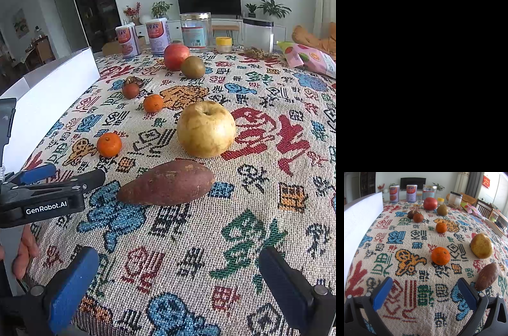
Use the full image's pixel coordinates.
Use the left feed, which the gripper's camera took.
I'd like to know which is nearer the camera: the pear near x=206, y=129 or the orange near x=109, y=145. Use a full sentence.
In this photo, of the pear near x=206, y=129 and the orange near x=109, y=145, the one closer to the camera is the pear.

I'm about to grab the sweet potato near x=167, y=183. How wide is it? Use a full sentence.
Side to side, the width of the sweet potato near x=167, y=183 is about 0.037 m.

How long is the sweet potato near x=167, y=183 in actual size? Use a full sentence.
The span of the sweet potato near x=167, y=183 along its longest direction is 0.092 m.

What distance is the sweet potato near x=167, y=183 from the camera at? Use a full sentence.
The estimated depth of the sweet potato near x=167, y=183 from the camera is 0.164 m.

